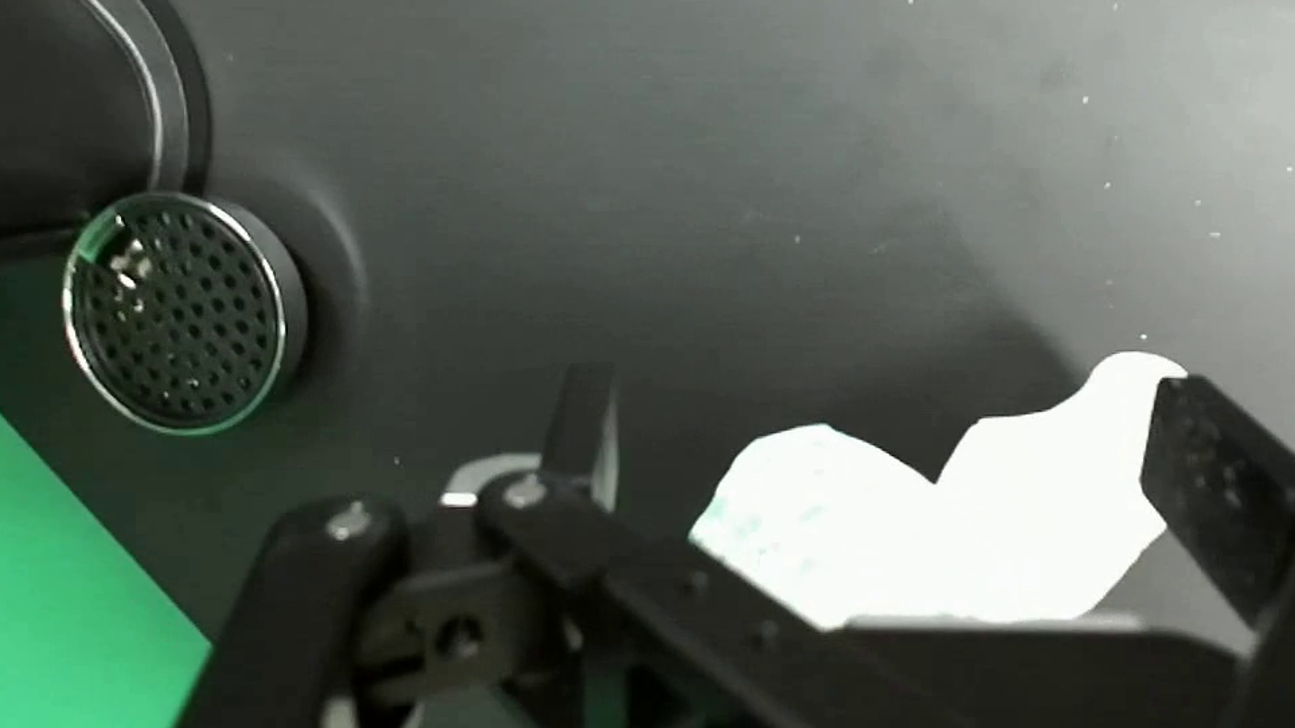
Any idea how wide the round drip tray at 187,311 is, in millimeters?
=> 89 mm.
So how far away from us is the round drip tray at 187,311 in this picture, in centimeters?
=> 35.9 cm.
